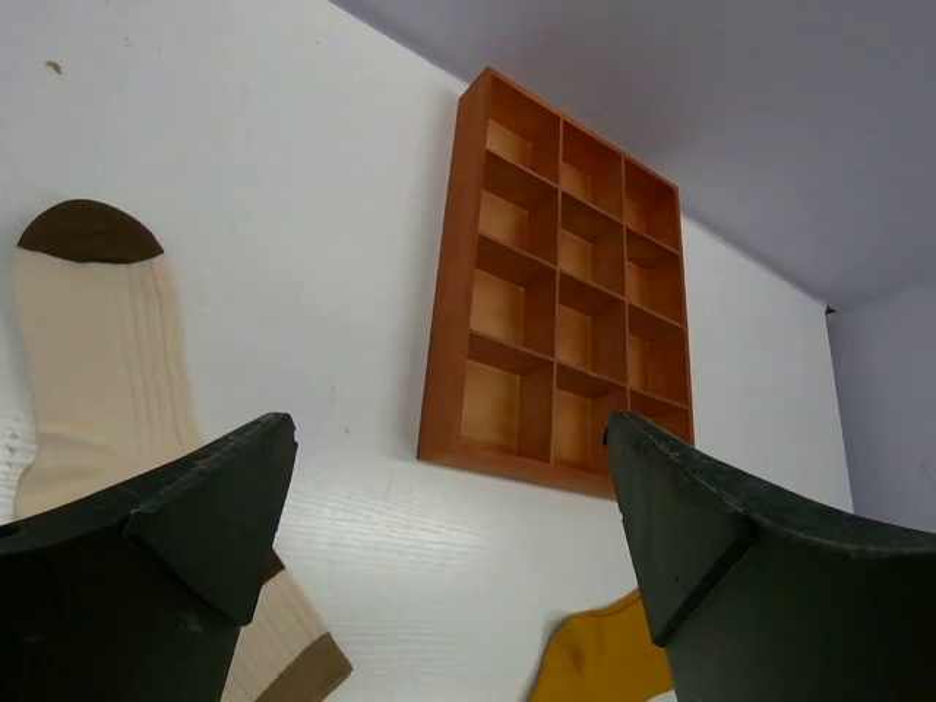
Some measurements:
distance from fingertips to the sock at (95, 291): 275 millimetres
